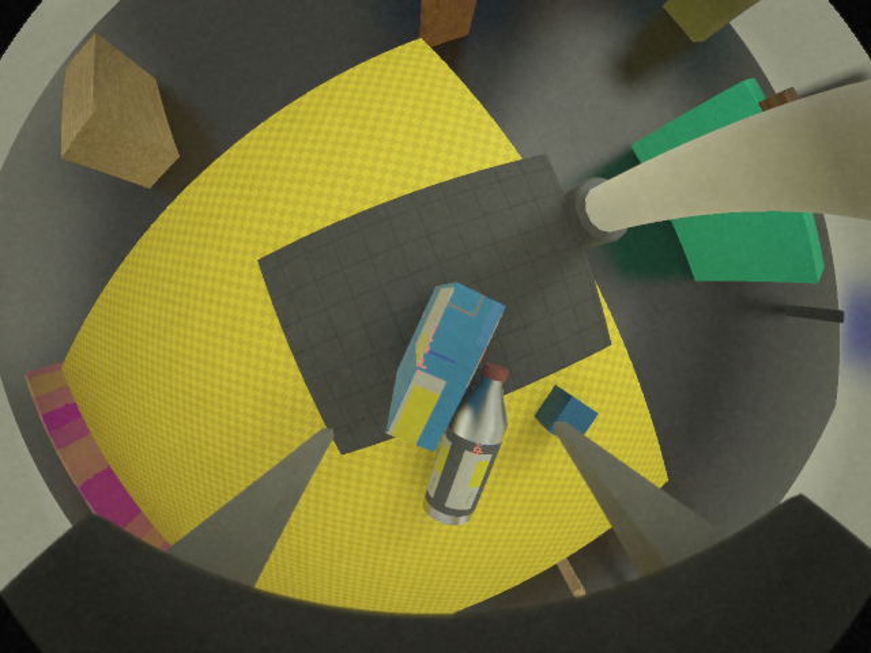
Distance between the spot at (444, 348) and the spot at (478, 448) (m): 0.178
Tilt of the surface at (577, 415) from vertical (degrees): 90
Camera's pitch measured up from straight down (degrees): 8
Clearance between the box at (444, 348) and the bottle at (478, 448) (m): 0.040
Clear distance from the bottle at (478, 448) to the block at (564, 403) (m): 0.050
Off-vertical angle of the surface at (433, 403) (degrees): 90
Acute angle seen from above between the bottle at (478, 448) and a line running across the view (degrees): 75
